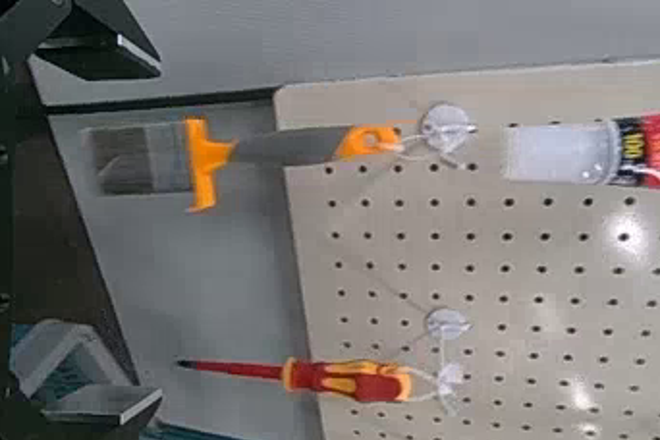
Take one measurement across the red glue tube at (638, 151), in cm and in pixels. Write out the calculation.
True size ≈ 3.5 cm
Endpoints: (638, 118), (638, 186)
Size in the image = 186 − 118 = 68 px
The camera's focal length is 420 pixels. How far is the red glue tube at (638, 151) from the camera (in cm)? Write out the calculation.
Distance from the camera = focal length × true size / size in the image = 420 × 3.5 / 68 = 21.6 cm
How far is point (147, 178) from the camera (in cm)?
29.8
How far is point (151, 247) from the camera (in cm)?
45.0
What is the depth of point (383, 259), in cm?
37.0
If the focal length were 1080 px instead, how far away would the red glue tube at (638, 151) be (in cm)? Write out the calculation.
Distance from the camera = focal length × true size / size in the image = 1080 × 3.5 / 68 = 55.6 cm
